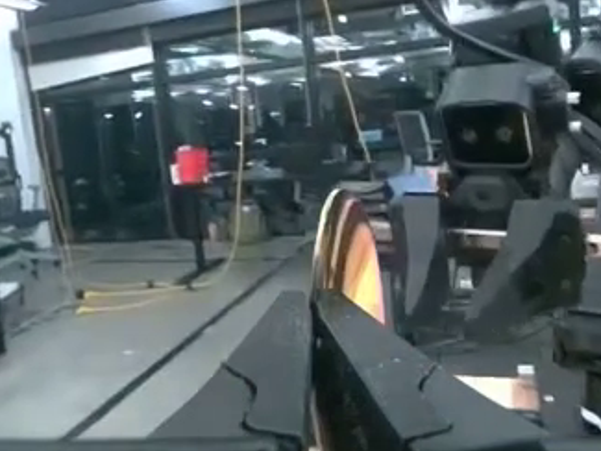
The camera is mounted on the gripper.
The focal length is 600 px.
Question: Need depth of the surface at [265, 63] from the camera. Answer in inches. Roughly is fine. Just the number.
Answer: 184

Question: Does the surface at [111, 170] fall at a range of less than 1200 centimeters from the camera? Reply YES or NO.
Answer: YES

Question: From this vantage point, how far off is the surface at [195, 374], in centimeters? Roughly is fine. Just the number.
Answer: 290

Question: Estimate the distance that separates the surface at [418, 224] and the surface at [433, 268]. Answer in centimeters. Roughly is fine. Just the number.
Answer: 3

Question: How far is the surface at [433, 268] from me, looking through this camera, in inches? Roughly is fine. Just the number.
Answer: 12

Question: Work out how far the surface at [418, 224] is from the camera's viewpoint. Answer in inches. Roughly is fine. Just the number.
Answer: 13

